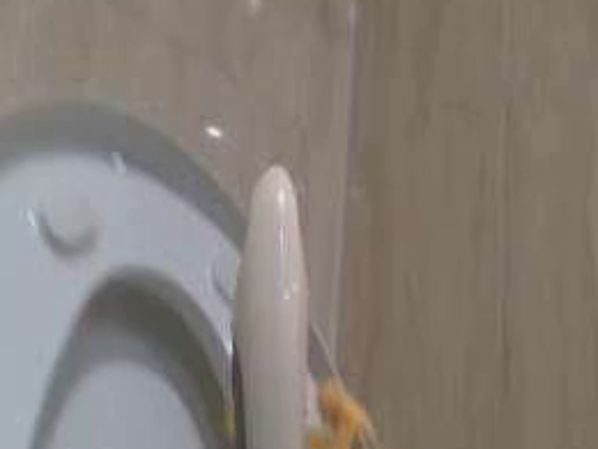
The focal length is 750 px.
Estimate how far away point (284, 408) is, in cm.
20.8
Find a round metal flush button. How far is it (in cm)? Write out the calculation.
Location: (65, 217)
Endpoints: (37, 224), (97, 224)
Apparent size = 97 − 37 = 60 px
Physical size ≈ 3.9 cm
Depth = focal length × physical size ÷ apparent size = 750 × 3.9 ÷ 60 = 48.8 cm
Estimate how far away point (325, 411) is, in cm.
54.0
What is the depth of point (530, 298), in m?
0.796
